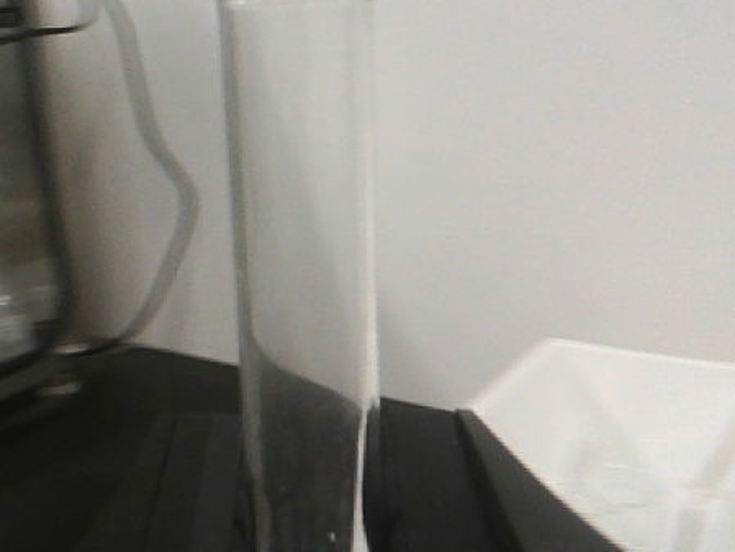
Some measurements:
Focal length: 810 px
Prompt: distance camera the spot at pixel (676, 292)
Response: About 65.8 cm.

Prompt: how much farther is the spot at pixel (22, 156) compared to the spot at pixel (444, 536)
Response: About 78.3 cm.

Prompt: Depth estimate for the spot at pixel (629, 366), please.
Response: About 63.4 cm.

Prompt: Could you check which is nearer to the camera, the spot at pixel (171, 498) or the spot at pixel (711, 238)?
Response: The spot at pixel (171, 498).

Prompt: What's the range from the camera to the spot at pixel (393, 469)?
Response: About 9.5 cm.

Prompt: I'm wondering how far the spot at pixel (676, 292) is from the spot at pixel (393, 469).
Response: About 61.2 cm.

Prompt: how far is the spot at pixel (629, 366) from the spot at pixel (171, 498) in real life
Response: About 58.8 cm.

